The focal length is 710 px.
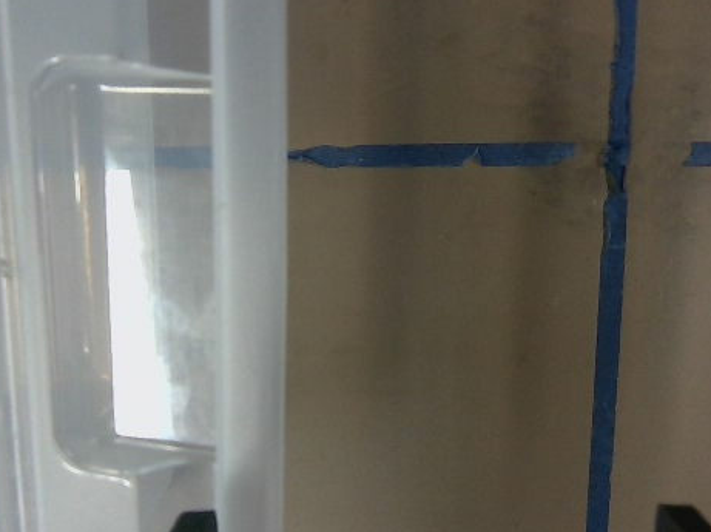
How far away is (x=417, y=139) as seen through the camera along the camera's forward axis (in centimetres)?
31.0

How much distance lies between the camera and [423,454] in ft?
1.120

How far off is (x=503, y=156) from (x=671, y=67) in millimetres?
76

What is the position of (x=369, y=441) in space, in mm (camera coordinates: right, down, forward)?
(7, 85, 345)

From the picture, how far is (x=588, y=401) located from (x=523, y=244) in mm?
79

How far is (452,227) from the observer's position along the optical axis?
0.315 metres

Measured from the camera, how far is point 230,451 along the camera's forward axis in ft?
0.655

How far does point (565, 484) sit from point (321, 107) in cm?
20.7

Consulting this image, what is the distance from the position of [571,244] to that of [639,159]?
4.5cm

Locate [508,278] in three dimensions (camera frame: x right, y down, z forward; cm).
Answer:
(6.8, 0.5, 31.5)

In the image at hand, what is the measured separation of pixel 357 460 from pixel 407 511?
3.6 cm

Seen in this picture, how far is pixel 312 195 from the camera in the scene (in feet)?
1.063

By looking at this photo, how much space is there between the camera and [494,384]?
32.7cm

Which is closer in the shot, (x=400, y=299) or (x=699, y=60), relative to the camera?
(x=699, y=60)

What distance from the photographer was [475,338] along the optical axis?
324 millimetres

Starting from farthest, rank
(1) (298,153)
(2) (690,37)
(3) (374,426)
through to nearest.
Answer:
(3) (374,426) → (1) (298,153) → (2) (690,37)

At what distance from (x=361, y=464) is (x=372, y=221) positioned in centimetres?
12.0

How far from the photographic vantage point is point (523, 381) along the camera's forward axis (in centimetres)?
32.4

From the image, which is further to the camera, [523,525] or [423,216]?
[523,525]

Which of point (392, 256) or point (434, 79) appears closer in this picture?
point (434, 79)

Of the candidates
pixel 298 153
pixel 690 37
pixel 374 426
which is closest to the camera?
pixel 690 37

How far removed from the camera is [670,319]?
0.306 meters

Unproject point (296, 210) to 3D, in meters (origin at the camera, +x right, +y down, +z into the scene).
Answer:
(-0.027, -0.025, 0.327)
